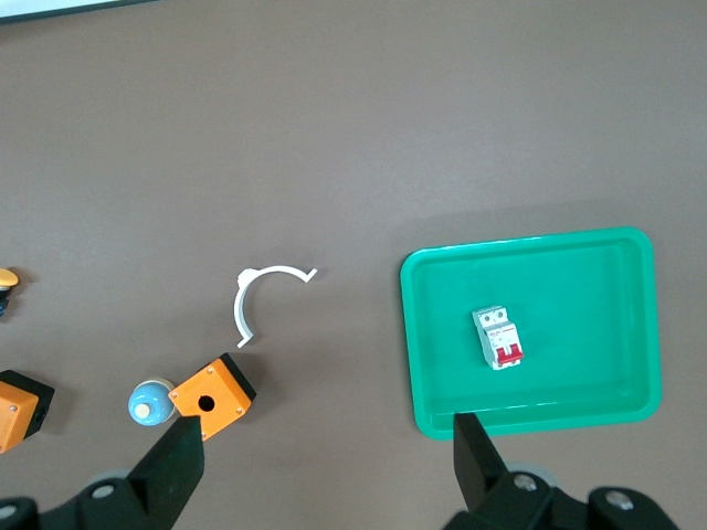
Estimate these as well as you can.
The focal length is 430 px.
Input: Please tell me the depth of point (x=173, y=304) as seen from the camera. (in metres) A rough figure will do. Number only.
Output: 0.60
Input: Checking: how far is point (x=515, y=122) from point (x=39, y=402)? (in metres) A rough figure will do. Number only.
Output: 0.76
Input: Point (x=319, y=438) is how far from point (x=255, y=301)? (in metres) A rough figure will do. Number only.
Output: 0.22
Input: Guess how far point (x=39, y=402) is from the lens. (in metres) A rough figure will do. Number only.
Output: 0.59
Input: i need the depth for point (x=319, y=438)
(in metres) A rough figure will do. Number only.
Output: 0.61
Input: distance camera point (x=255, y=301)
(in metres) A rough figure will do. Number only.
Output: 0.60
Input: From where this photo was taken, how far away is point (x=569, y=329)? (in metres) A rough figure will do. Number only.
Output: 0.59
Input: Range to point (x=515, y=122)? (in metres) A rough figure will do. Number only.
Output: 0.57
